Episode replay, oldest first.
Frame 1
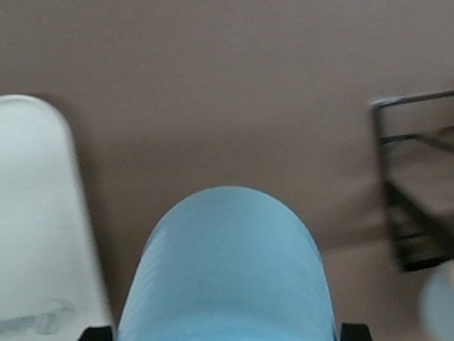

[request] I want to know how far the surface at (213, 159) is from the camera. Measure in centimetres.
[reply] 42.5cm.
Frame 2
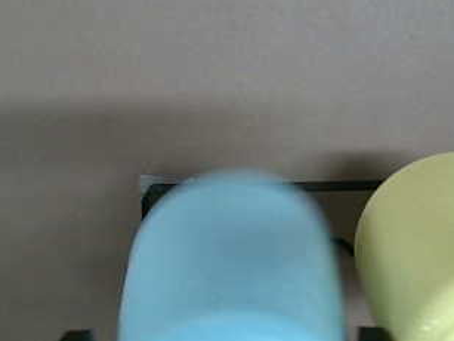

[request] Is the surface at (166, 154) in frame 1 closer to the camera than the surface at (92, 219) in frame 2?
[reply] No.
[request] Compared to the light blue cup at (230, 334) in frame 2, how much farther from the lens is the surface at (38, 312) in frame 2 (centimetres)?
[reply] 16.7cm.
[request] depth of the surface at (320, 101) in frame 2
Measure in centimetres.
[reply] 27.6cm.
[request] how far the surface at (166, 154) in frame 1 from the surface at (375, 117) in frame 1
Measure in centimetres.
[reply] 15.6cm.
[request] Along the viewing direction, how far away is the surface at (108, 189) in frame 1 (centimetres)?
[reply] 43.0cm.
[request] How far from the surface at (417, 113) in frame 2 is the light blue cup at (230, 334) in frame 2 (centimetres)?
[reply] 18.6cm.
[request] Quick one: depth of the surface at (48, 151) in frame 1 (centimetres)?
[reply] 42.2cm.
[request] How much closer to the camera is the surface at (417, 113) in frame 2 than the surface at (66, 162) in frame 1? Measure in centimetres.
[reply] 14.6cm.
